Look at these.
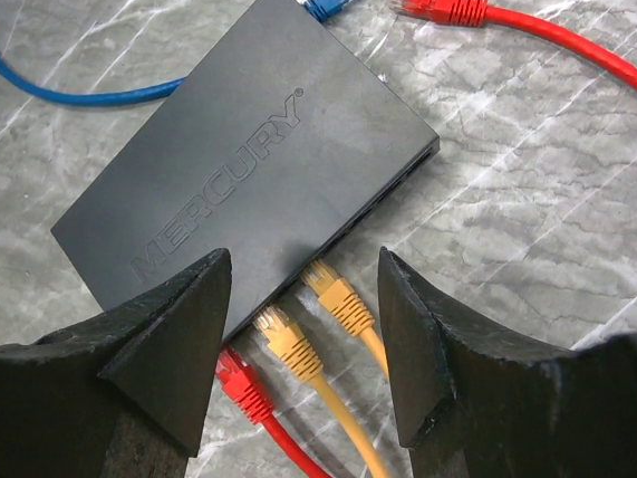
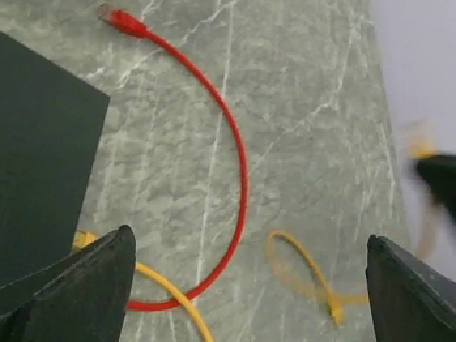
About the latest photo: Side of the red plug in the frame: left.
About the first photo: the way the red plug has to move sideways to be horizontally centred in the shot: left.
